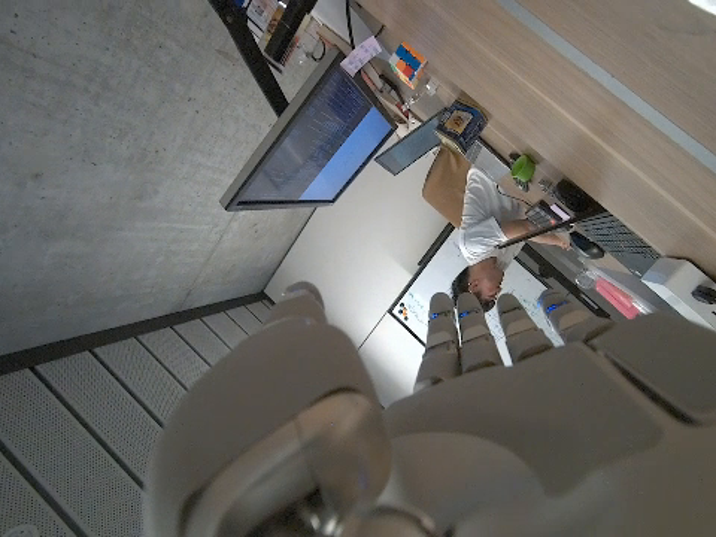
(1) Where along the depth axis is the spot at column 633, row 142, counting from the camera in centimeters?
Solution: 29.1
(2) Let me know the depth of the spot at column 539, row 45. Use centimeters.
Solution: 29.3
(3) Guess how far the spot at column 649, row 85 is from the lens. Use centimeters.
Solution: 22.3
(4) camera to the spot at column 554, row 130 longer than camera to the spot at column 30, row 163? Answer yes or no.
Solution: no
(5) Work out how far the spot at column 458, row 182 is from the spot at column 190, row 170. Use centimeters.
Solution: 139.7
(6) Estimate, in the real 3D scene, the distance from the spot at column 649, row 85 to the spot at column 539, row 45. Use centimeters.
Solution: 10.7
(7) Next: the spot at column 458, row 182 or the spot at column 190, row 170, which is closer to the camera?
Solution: spot at column 190, row 170
